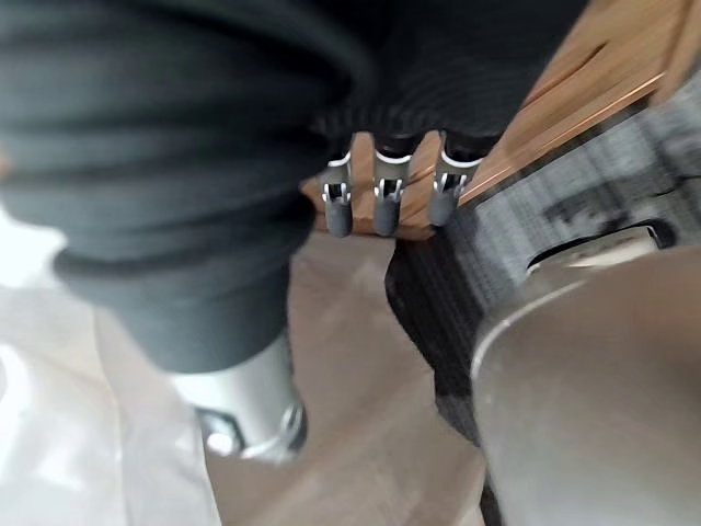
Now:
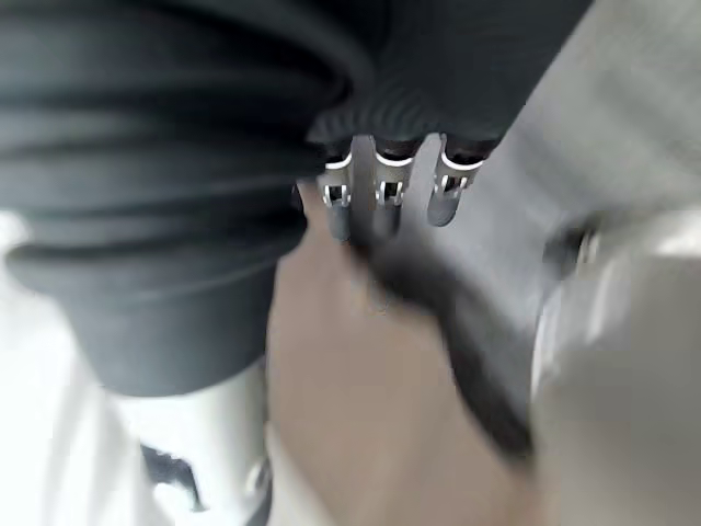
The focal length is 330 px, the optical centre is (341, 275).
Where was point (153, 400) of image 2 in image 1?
on the gripper
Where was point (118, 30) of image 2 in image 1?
on the gripper
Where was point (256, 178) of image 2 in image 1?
on the gripper
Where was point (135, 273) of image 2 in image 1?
moved
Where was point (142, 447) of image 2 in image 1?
on the gripper
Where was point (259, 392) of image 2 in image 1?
on the gripper
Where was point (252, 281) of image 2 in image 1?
on the gripper
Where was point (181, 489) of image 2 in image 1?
on the gripper
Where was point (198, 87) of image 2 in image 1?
on the gripper
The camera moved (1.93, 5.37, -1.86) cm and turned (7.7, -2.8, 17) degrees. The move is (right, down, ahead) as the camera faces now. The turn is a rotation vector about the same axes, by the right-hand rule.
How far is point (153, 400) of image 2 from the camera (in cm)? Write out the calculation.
Match in image 1: it moves with the camera, so can't triangulate
Depth ≈ 6.7 cm
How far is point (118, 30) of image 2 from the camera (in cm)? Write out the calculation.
Match in image 1: it moves with the camera, so can't triangulate
Depth ≈ 3.6 cm
